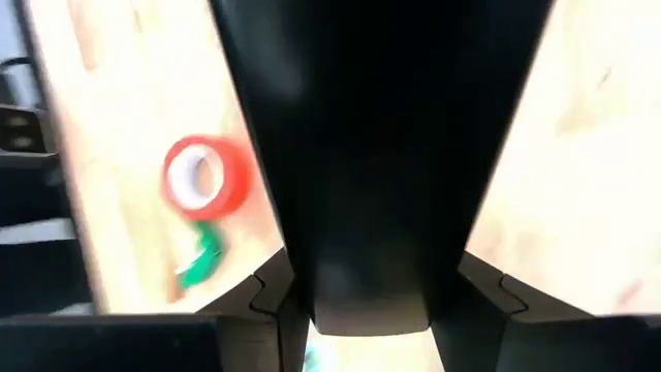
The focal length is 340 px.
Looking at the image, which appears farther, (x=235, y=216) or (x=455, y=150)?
(x=235, y=216)

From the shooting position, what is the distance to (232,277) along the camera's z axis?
25.7cm

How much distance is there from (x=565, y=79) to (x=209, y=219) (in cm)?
25.7

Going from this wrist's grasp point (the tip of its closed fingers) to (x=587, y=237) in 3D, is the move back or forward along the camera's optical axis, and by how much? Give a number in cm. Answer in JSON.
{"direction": "forward", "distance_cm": 8.1}

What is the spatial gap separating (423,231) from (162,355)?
1.80 inches

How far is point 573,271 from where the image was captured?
0.193 meters

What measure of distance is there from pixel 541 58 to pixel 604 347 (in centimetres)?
20.5

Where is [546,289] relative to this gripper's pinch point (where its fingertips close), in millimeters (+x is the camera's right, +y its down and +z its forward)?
(118, 42, 88)

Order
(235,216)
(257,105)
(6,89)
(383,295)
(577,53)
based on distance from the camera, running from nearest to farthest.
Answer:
(257,105), (383,295), (577,53), (235,216), (6,89)

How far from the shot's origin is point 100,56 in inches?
11.44

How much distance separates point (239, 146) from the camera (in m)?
0.252

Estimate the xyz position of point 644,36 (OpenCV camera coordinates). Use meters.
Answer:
(0.172, -0.083, 0.182)

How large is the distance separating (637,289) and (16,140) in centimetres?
44.7

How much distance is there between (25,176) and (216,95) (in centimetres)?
19.6

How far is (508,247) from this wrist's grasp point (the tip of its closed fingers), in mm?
136

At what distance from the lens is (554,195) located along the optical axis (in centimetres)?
19.5

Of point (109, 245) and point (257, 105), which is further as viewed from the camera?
point (109, 245)

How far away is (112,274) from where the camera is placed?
0.954 feet

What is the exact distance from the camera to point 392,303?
8.3cm

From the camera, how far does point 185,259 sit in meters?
0.269

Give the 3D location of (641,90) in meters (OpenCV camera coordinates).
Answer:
(0.171, -0.054, 0.182)

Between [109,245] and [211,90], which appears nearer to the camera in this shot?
[211,90]

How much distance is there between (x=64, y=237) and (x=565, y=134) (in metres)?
0.404

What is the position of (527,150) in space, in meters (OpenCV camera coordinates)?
(0.118, -0.023, 0.199)

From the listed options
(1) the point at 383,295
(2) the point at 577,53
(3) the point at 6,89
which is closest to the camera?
(1) the point at 383,295

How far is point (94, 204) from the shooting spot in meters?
0.295

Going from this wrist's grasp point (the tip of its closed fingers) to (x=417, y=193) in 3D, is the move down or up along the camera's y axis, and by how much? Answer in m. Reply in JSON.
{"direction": "up", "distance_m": 0.018}
